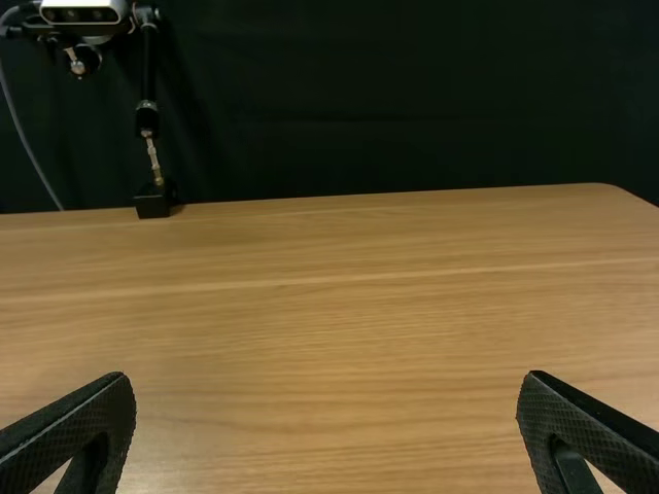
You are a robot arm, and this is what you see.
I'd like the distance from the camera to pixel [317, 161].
71.8 cm.
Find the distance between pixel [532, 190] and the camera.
About 62.1 cm.
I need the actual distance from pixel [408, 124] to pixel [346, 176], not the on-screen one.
My estimate is 14.0 cm.
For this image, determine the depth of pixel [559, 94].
Maybe 66.4 cm.
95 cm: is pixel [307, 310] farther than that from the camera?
nope
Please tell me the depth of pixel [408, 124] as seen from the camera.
It's about 68.7 cm away.
